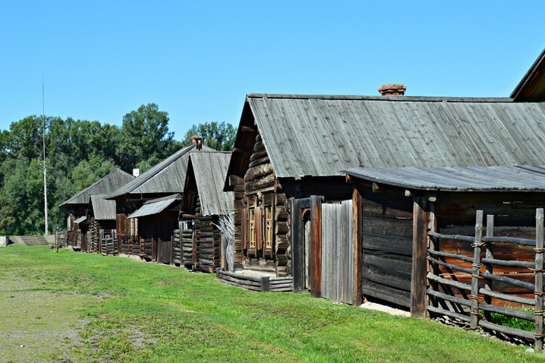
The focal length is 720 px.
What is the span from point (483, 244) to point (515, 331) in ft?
4.90

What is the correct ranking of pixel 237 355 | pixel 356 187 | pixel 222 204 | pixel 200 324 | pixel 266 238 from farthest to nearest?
pixel 222 204 > pixel 266 238 > pixel 356 187 > pixel 200 324 > pixel 237 355

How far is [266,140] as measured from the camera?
19.3 meters

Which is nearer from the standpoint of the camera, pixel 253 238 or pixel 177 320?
pixel 177 320

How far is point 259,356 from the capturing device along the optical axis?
29.2ft

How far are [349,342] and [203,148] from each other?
3233cm

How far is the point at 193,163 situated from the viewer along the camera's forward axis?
1074 inches

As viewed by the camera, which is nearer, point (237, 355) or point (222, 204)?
point (237, 355)

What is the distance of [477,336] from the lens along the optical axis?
9942 mm

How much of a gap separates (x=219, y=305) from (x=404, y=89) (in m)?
13.2

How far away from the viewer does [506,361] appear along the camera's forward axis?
826cm

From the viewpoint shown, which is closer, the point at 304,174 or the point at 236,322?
the point at 236,322

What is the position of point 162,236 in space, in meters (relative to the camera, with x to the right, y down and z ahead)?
(-5.44, 2.73, 35.69)

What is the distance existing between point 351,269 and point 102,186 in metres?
51.0

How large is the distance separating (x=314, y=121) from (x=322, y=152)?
1739 mm

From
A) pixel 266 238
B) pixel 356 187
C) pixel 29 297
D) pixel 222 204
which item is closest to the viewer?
pixel 356 187

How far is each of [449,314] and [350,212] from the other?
404cm

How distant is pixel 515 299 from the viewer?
944 centimetres

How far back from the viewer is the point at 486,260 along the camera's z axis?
10362 millimetres

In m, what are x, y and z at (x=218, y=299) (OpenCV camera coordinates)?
(-1.21, 2.67, 16.26)

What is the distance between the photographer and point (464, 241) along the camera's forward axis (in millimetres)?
12346

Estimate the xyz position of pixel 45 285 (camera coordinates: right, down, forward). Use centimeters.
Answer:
(-663, 304, 2099)

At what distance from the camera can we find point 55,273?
88.8 feet
